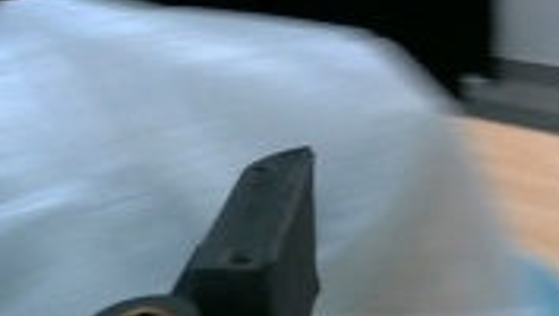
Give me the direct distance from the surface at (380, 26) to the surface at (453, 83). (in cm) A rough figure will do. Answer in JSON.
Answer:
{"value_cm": 38}
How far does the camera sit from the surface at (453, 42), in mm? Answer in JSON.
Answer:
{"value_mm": 1790}
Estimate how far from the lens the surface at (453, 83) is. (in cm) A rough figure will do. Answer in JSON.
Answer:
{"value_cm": 194}
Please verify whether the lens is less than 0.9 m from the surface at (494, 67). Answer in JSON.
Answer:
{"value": false}
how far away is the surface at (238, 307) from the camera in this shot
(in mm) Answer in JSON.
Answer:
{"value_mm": 74}
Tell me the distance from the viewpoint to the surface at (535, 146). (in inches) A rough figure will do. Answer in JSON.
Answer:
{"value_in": 21}
